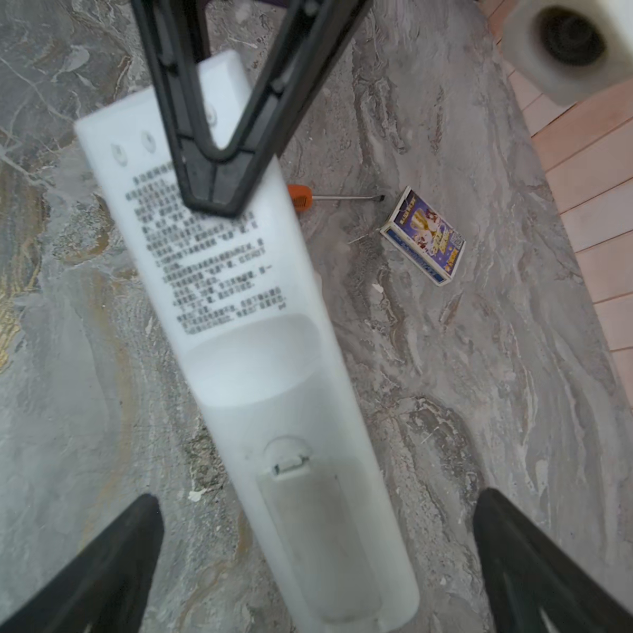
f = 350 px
With columns numbered from the right edge, is the column shift that would bring the small colourful box at (424, 235) to the centre positive or negative? Positive
Which way should the gripper drift, right or left, to steer clear of the small colourful box at (424, 235)? Left
